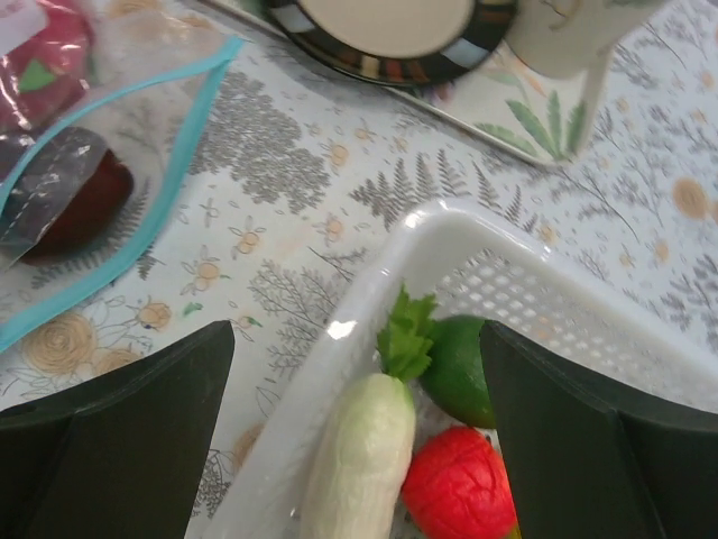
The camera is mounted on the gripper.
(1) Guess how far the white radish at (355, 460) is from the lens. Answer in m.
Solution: 0.236
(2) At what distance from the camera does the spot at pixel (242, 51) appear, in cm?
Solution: 33.5
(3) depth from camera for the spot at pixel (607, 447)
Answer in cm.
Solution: 7.2
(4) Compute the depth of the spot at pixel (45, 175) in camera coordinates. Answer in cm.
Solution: 23.1
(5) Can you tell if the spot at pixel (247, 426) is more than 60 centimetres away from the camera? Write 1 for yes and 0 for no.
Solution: 0
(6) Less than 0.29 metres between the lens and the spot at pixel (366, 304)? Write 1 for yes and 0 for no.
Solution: 1
